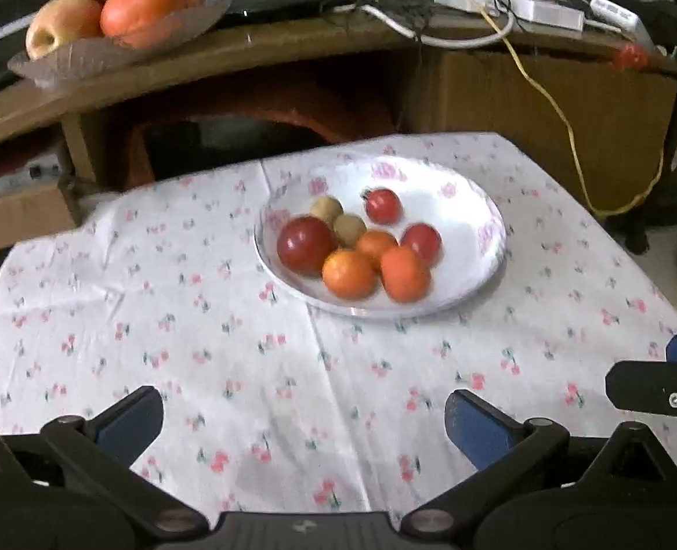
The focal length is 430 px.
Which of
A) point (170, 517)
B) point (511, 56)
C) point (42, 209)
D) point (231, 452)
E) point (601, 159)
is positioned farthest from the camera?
point (601, 159)

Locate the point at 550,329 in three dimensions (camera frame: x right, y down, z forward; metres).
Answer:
(0.147, 0.036, 0.271)

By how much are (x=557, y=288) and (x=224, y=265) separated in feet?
0.848

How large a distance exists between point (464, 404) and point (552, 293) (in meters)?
0.205

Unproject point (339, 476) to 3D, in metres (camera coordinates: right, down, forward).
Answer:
(0.002, 0.106, 0.211)

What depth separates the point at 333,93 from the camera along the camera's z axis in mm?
524

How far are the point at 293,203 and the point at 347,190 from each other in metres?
0.052

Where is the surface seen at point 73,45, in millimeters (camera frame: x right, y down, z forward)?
(-211, -191, 267)

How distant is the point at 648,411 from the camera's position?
0.409ft

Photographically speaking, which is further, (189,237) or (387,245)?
(189,237)

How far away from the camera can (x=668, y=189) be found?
67.4 cm

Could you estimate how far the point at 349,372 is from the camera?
260 mm

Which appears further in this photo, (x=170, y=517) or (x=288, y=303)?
(x=288, y=303)

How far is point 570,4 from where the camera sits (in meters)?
0.527

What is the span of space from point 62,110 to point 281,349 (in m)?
0.302

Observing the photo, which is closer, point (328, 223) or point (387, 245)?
point (387, 245)

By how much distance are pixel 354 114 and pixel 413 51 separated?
0.119 meters

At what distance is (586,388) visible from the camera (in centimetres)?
23.4

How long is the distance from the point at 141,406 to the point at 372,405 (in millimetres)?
152

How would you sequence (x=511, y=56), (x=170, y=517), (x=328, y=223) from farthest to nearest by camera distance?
(x=511, y=56) → (x=328, y=223) → (x=170, y=517)

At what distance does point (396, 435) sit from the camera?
0.746 feet

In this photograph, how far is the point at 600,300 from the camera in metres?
0.284

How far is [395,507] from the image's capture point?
19.6cm
